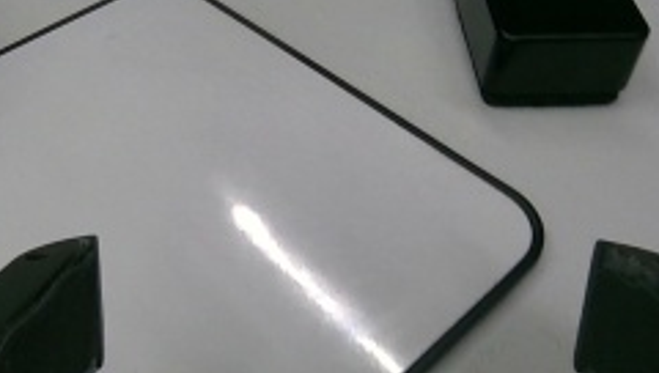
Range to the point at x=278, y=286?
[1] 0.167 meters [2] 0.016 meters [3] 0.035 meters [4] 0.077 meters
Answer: 1
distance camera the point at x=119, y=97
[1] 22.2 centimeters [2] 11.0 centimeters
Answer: 1
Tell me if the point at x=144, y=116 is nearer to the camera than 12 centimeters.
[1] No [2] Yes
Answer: 1
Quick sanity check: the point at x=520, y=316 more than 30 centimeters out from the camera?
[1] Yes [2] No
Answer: 2
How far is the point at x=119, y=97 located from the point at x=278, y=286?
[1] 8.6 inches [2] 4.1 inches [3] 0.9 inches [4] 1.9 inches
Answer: 2
